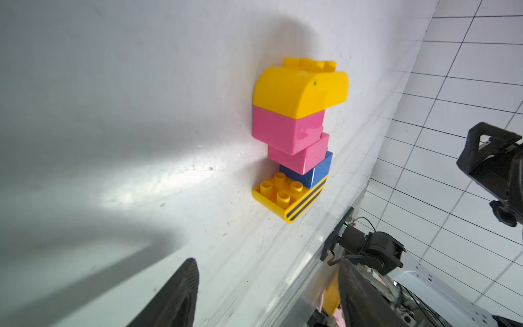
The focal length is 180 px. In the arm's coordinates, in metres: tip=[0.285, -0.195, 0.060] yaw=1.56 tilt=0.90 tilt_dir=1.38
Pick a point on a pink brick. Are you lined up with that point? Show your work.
Pink brick: pixel (287, 134)
Spot straight below the gripper: (216, 221)
Offset right in the image ≈ 0.037 m
Offset up in the image ≈ 0.052 m
Image right, in the arm's axes = (cos(yaw), sin(yaw)) = (cos(1.56), sin(1.56)) = (0.011, 1.000)
Image up, in the arm's axes = (-sin(yaw), cos(yaw)) = (-1.000, 0.011)
Move = offset right · image right + offset up · image up = 0.037 · (0.011, 1.000) + 0.052 · (-1.000, 0.011) = (-0.052, 0.038) m
Target = tip + move = (0.285, -0.195) + (-0.052, 0.038) = (0.233, -0.157) m
Distance to move = √((-0.052)² + 0.038²) = 0.064 m
Lined up (within 0.02 m)? 0.064 ≥ 0.02, so no
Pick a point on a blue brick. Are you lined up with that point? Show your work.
Blue brick: pixel (316, 174)
Spot straight below the gripper: (216, 221)
Offset right in the image ≈ 0.071 m
Offset up in the image ≈ 0.010 m
Image right, in the arm's axes = (cos(yaw), sin(yaw)) = (cos(1.56), sin(1.56)) = (0.011, 1.000)
Image up, in the arm's axes = (-sin(yaw), cos(yaw)) = (-1.000, 0.011)
Move = offset right · image right + offset up · image up = 0.071 · (0.011, 1.000) + 0.010 · (-1.000, 0.011) = (-0.009, 0.071) m
Target = tip + move = (0.285, -0.195) + (-0.009, 0.071) = (0.276, -0.124) m
Distance to move = √((-0.009)² + 0.071²) = 0.072 m
Lined up (within 0.02 m)? 0.072 ≥ 0.02, so no
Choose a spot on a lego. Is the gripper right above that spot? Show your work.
Lego: pixel (297, 90)
Spot straight below the gripper: (216, 221)
Offset right in the image ≈ 0.042 m
Offset up in the image ≈ 0.072 m
Image right, in the arm's axes = (cos(yaw), sin(yaw)) = (cos(1.56), sin(1.56)) = (0.011, 1.000)
Image up, in the arm's axes = (-sin(yaw), cos(yaw)) = (-1.000, 0.011)
Move = offset right · image right + offset up · image up = 0.042 · (0.011, 1.000) + 0.072 · (-1.000, 0.011) = (-0.072, 0.043) m
Target = tip + move = (0.285, -0.195) + (-0.072, 0.043) = (0.213, -0.152) m
Distance to move = √((-0.072)² + 0.043²) = 0.084 m
Lined up (within 0.02 m)? 0.084 ≥ 0.02, so no
